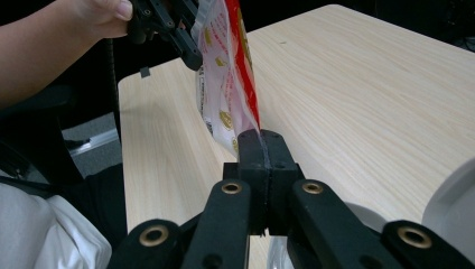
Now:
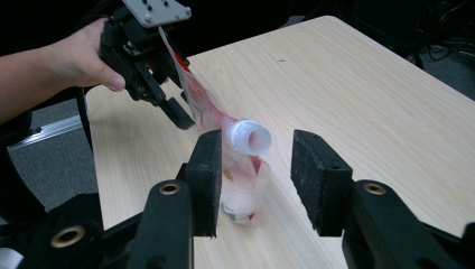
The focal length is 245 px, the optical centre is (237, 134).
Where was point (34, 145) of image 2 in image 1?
[84, 153]
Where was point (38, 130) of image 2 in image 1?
[88, 141]
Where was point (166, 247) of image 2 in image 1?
on the gripper
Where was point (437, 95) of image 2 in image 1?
[436, 53]
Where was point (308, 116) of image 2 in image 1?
[304, 80]
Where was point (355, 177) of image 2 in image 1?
[345, 122]
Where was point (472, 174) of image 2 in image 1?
[467, 112]
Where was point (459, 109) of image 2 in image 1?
[460, 61]
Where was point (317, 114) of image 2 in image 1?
[313, 79]
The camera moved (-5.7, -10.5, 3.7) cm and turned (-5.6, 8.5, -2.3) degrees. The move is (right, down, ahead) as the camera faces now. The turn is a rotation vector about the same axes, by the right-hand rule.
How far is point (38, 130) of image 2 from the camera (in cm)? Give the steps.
Match in image 1: (88, 141)
Lens distortion: small
Without the rotation = (88, 141) rotated by (5.6, -8.5, 2.3) degrees = (32, 109)
Shift in y = 109 - 130 = -21 px
Pixels from centre = 109 - 134 = -25 px
Depth = (focal length × move down - pixels from centre × move ahead) / shift = (245 × (-10.5) - (-25) × 3.7) / (-21) = (-2572.5 - (-92.5)) / (-21) = -2480 / (-21) = 118.1 cm
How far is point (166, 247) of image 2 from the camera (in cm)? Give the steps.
Match in image 1: it moves with the camera, so can't triangulate
Depth by eye ≈ 5.0 cm
